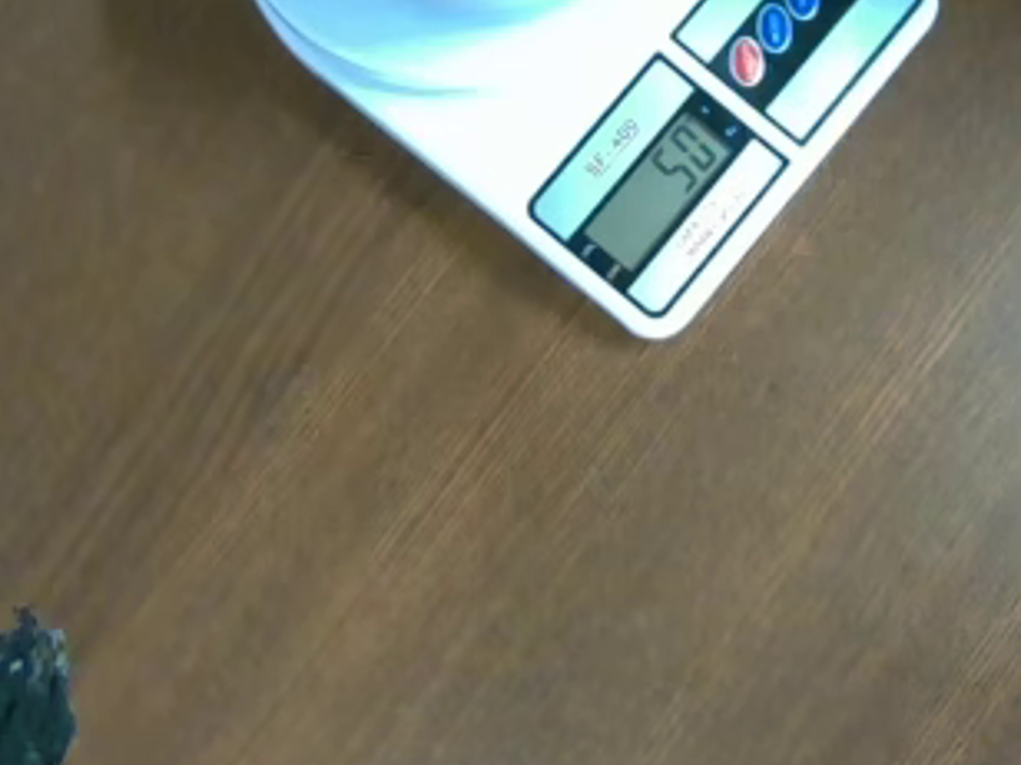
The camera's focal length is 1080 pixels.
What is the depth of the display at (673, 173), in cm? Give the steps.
Real size ~ 5.1 cm
Edges: (607, 252), (710, 131)
Apparent size = sqrt((710 - 607)**2 + (252 - 131)**2) = 159 px
Distance = focal length * real size / apparent size = 1080 * 5.1 / 159 = 34.6 cm
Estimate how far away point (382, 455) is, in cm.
35.1
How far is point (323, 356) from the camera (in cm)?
35.7
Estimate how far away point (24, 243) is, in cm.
36.7
